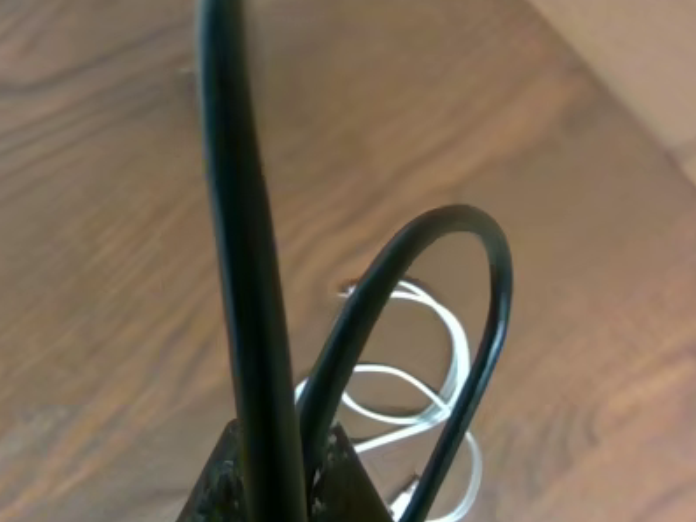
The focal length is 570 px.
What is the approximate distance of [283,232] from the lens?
0.41 meters

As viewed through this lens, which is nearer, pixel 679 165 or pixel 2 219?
pixel 2 219

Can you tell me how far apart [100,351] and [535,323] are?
0.30m

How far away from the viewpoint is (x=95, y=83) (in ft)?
1.36

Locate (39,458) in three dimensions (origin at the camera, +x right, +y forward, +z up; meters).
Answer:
(-0.201, 0.344, -0.129)

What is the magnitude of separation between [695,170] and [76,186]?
458 millimetres

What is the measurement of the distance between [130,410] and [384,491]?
0.576 ft

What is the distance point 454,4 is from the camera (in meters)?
0.48

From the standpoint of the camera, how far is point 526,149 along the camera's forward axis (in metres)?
0.45

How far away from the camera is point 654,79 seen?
17.38 inches

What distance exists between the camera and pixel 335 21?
45.8 cm

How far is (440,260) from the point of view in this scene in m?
0.42

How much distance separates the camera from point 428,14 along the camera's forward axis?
0.47m

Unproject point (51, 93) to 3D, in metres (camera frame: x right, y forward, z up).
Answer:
(-0.225, 0.406, 0.128)

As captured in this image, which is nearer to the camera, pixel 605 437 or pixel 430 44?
pixel 605 437

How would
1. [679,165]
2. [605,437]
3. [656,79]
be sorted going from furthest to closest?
[679,165], [656,79], [605,437]

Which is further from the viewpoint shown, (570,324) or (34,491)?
(570,324)

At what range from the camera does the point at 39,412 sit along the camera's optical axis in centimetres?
35.1

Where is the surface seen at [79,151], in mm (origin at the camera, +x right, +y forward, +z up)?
(-198, 398, 82)

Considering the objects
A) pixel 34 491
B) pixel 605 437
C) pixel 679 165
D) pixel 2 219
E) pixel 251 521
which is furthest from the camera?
pixel 679 165

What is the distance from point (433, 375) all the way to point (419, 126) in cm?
18.6

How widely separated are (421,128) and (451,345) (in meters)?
0.17

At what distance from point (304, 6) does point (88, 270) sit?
0.27 m
